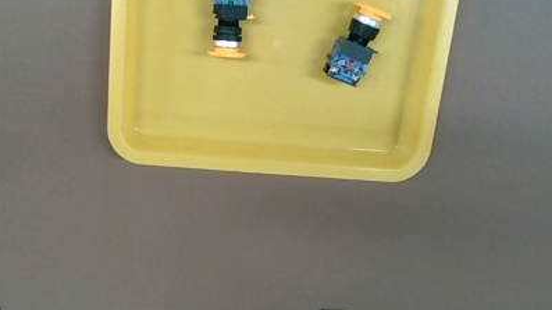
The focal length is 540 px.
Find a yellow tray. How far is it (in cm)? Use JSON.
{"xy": [260, 113], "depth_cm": 57.3}
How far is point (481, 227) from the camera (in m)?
0.60
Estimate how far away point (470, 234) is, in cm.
60.4
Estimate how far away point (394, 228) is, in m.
0.60
